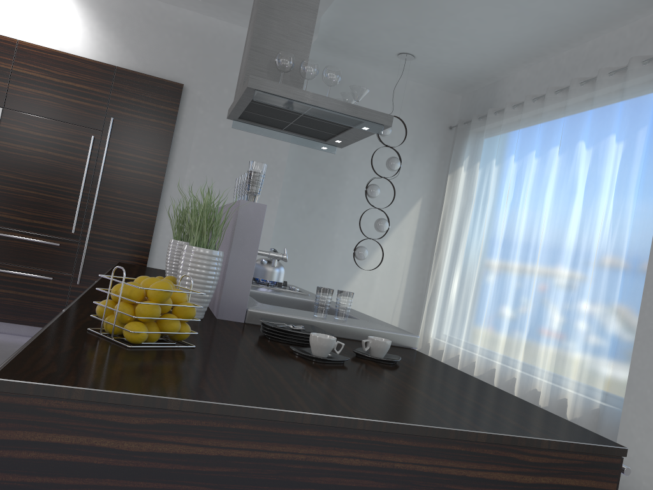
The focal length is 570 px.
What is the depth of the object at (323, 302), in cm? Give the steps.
Opposite edges: (325, 287), (320, 317)
Physical size ≈ 12.5 cm
Size in pixels = √((325 - 320)² + (317 - 287)²) = 30 px
Depth = focal length · physical size / size in pixels = 570 · 12.5 / 30 = 237.5 cm
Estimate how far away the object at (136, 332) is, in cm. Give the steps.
Opposite edges: (122, 333), (147, 333)
Physical size ≈ 5.8 cm
Size in pixels = 147 - 122 = 25 px
Depth = focal length · physical size / size in pixels = 570 · 5.8 / 25 = 132.2 cm
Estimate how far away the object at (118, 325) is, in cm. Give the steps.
Opposite edges: (104, 324), (125, 324)
Physical size ≈ 5.2 cm
Size in pixels = 125 - 104 = 21 px
Depth = focal length · physical size / size in pixels = 570 · 5.2 / 21 = 141.1 cm
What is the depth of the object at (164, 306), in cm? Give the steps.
Opposite edges: (170, 298), (161, 314)
Physical size ≈ 4.6 cm
Size in pixels = √((170 - 161)² + (314 - 298)²) = 18 px
Depth = focal length · physical size / size in pixels = 570 · 4.6 / 18 = 145.7 cm
